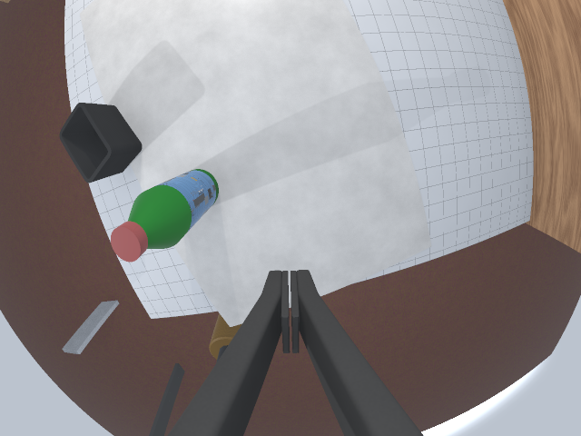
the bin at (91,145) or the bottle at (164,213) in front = The bottle
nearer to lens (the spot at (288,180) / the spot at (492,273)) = The spot at (288,180)
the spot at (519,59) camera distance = 27.4 cm
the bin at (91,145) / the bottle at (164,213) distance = 24.3 cm
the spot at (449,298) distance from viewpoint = 159.3 cm
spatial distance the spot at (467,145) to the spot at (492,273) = 192.4 cm
